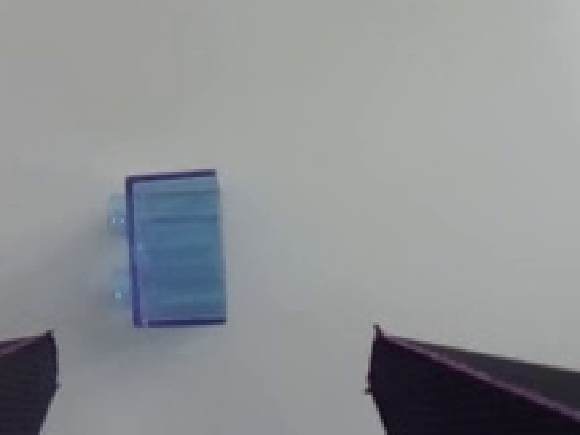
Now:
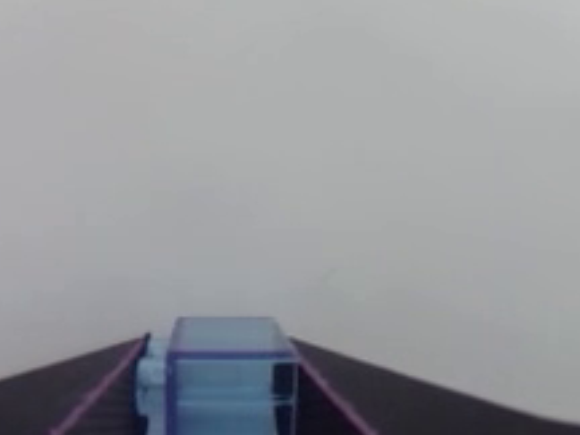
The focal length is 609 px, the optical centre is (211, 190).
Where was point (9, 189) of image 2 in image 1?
[20, 265]
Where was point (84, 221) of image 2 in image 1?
[83, 289]
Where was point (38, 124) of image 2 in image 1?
[41, 211]
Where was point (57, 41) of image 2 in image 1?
[52, 140]
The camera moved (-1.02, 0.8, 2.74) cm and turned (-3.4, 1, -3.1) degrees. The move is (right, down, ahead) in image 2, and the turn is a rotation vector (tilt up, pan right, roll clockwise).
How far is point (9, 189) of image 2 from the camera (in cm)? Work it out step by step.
Match in image 1: (20, 265)
Lens distortion: too large to triangulate
Depth by eye ≈ 12.7 cm
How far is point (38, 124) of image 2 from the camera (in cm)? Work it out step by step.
Match in image 1: (41, 211)
Lens distortion: small
Without the rotation = (41, 211) rotated by (3.4, -1, 3.1) degrees = (30, 165)
Parallax in y = 165 − 124 = 41 px
Pixels from centre = 165 − 190 = -25 px
Depth = (focal length × move down − pixels from centre × move ahead) / parallax = (609 × 0.8 − (-25) × 2.74) / 41 = (487.2 − (-68.5)) / 41 = 555.7 / 41 = 13.6 cm
